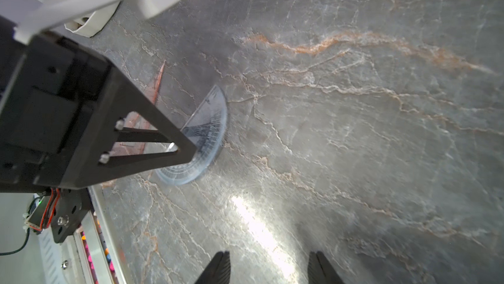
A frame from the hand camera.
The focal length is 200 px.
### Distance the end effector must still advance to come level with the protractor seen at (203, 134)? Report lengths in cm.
~11.5 cm

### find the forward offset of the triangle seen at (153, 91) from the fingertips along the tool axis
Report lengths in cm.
~17.9 cm

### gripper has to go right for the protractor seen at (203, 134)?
nope

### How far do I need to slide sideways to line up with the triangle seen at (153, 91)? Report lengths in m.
left: 0.140 m

